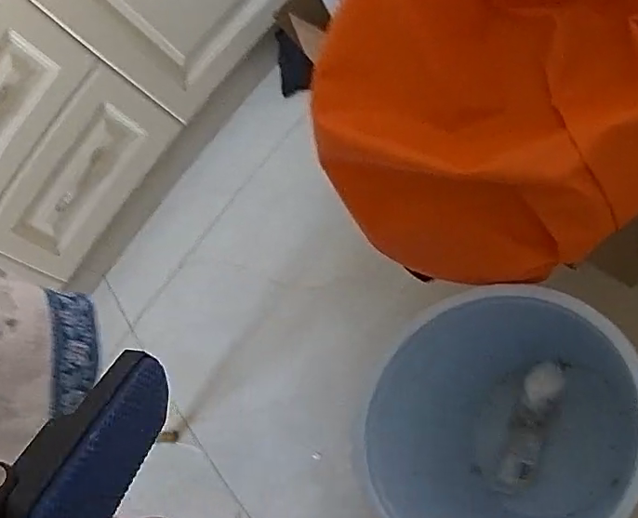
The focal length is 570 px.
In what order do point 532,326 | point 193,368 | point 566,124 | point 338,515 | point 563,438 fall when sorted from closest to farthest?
1. point 566,124
2. point 532,326
3. point 563,438
4. point 338,515
5. point 193,368

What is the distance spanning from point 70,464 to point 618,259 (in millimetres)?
696

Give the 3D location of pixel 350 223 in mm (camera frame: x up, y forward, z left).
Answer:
(54, 878, -47)

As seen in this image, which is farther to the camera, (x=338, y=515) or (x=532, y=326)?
(x=338, y=515)

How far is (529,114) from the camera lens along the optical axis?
1.337 ft

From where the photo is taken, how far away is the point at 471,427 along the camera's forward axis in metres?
0.617

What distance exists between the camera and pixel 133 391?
0.321ft

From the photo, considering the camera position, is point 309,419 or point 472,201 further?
point 309,419

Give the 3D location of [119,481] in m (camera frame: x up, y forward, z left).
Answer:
(-0.039, 0.090, 0.035)

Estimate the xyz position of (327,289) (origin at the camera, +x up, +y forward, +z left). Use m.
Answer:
(-0.046, 0.866, -0.013)

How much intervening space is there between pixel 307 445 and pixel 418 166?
0.531 m

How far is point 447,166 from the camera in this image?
0.391m

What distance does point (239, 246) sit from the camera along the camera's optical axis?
98.1 cm

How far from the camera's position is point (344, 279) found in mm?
855

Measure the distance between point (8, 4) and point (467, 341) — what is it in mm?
786

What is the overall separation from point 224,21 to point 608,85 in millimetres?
781

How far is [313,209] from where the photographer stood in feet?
3.032

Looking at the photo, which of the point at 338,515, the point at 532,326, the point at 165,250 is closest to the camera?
the point at 532,326

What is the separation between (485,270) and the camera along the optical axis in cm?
46.0

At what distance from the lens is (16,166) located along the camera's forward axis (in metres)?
0.887

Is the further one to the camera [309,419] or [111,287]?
[111,287]

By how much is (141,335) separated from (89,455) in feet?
3.305

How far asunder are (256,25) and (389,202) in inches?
27.17
